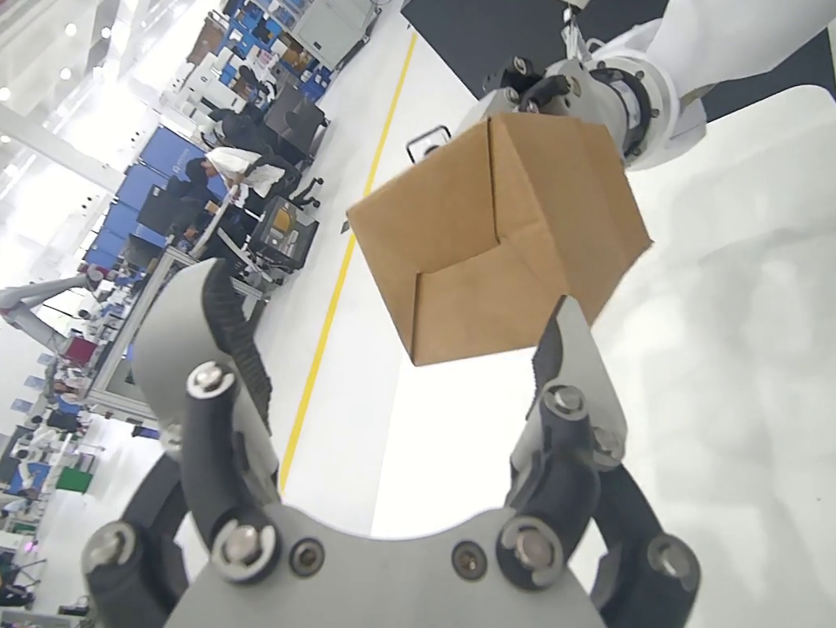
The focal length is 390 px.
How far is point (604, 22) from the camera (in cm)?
82.1
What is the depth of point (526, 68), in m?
0.191
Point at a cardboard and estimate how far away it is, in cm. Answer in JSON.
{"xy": [524, 214], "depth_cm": 13.2}
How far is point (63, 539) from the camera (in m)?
4.722
